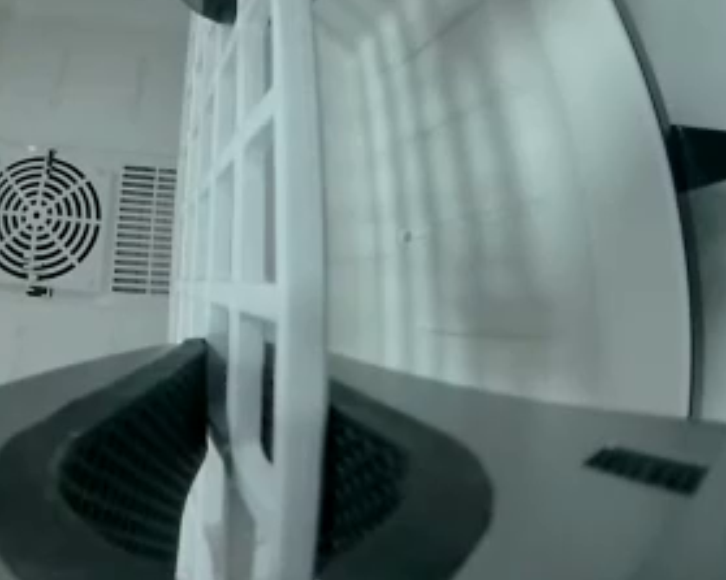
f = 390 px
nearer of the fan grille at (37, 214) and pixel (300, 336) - Pixel (300, 336).
